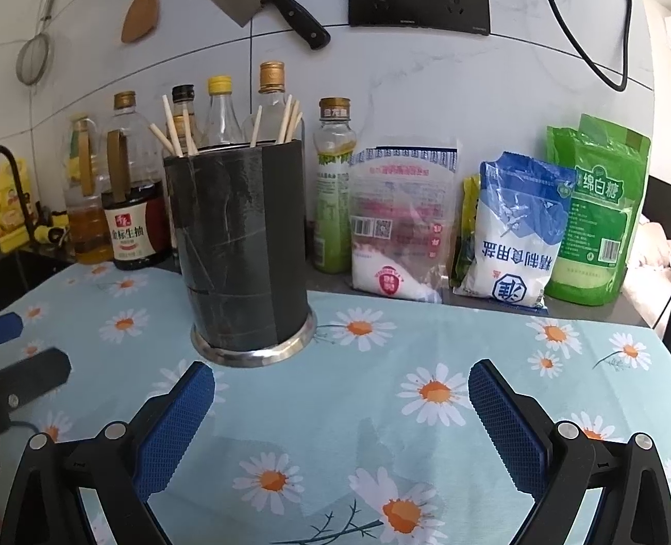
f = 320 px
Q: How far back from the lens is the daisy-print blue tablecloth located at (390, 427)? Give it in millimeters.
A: 189mm.
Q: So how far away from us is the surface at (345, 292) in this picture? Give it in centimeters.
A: 35cm.
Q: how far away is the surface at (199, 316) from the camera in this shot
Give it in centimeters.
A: 24cm.
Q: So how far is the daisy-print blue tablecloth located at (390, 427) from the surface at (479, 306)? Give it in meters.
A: 0.19m.
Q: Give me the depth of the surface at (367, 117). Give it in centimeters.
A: 36cm.
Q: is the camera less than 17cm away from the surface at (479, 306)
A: Nope.
